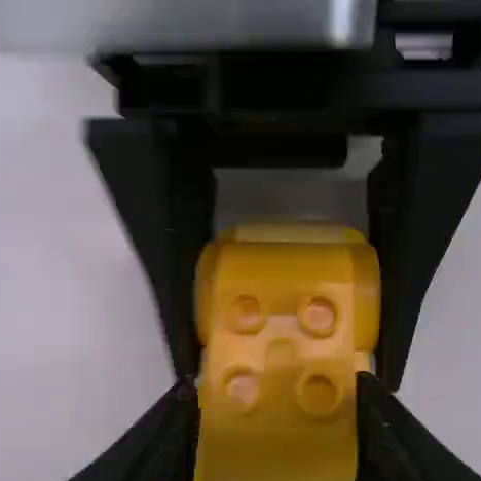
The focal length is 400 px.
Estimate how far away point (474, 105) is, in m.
0.087
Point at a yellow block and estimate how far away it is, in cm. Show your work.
Pixel: (288, 295)
Edges: (203, 358), (369, 359)
Size in pixels = √((369 − 203)² + (359 − 358)²) = 166 px
Physical size ≈ 4.0 cm
Distance from the camera = focal length × physical size ÷ size in pixels = 400 × 4.0 ÷ 166 = 9.6 cm
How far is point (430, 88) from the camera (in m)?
0.087
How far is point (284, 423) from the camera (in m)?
0.084
